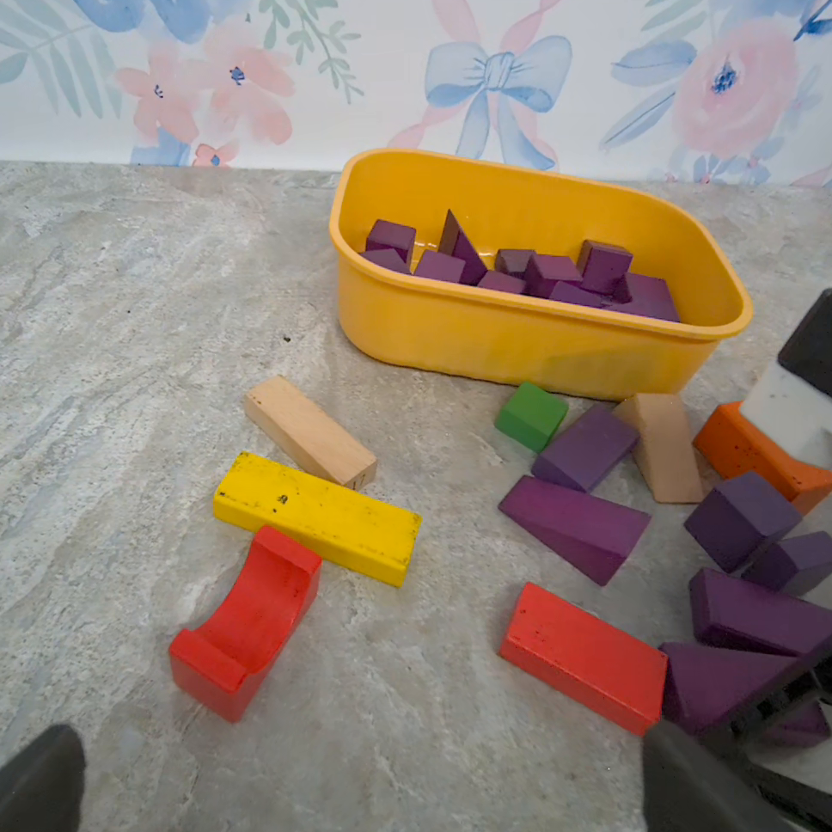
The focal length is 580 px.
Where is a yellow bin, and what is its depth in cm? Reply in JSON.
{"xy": [465, 331], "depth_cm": 31.9}
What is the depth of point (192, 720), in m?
0.21
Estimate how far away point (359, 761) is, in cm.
20.6
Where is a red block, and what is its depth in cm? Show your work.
Position in the image: (596, 663)
Edges: (569, 696), (607, 624)
Span in pixels = √((607 − 569)² + (696 − 624)²) = 81 px
True span ≈ 3.1 cm
Distance from the camera = focal length × true span / span in pixels = 580 × 3.1 / 81 = 22.2 cm
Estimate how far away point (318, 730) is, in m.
0.21
